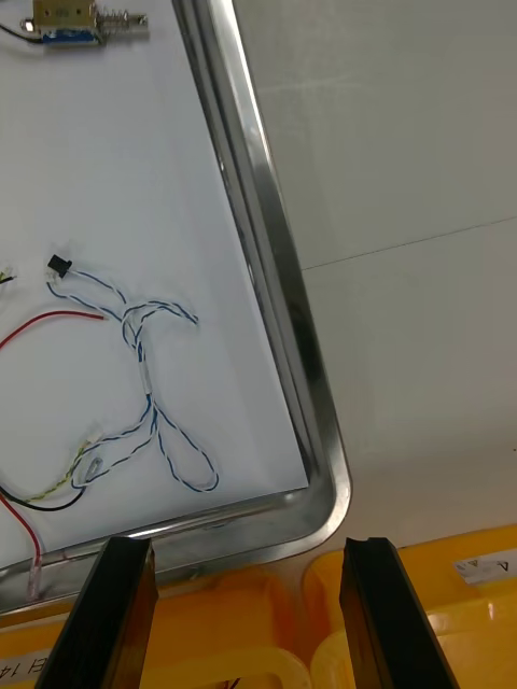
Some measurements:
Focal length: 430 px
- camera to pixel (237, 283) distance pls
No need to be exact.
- 24 cm
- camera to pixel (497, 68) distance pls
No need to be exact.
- 22 cm
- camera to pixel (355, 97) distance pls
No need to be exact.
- 22 cm
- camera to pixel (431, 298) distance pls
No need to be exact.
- 25 cm
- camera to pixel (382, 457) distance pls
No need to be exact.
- 26 cm
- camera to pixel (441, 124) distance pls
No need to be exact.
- 23 cm
